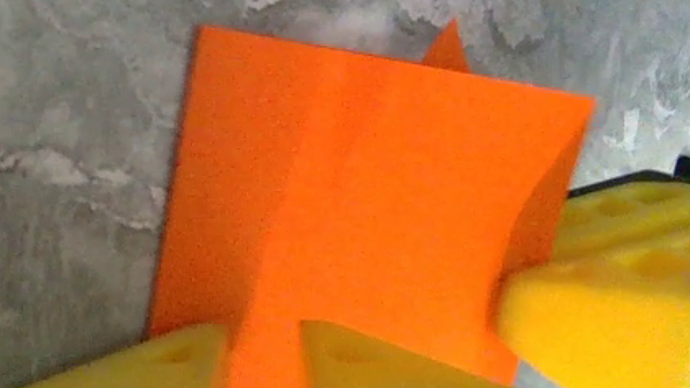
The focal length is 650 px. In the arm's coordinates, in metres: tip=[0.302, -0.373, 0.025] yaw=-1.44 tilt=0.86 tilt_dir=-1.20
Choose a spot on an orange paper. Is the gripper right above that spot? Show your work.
Orange paper: at (360, 191)
Where the gripper would land: (246, 350)
Offset right in the image ≈ 0.020 m
Offset up in the image ≈ 0.021 m
Image right, in the arm's axes = (cos(yaw), sin(yaw)) = (cos(-1.44), sin(-1.44)) = (0.130, -0.991)
Image up, in the arm's axes = (-sin(yaw), cos(yaw)) = (0.991, 0.130)
Move = offset right · image right + offset up · image up = 0.020 · (0.130, -0.991) + 0.021 · (0.991, 0.130) = (0.023, -0.017) m
Goal = tip + move = (0.302, -0.373) + (0.023, -0.017) = (0.325, -0.390) m
Distance to move = √(0.023² + (-0.017)²) = 0.029 m
Lined up (within 0.02 m)? 0.029 ≥ 0.02, so no
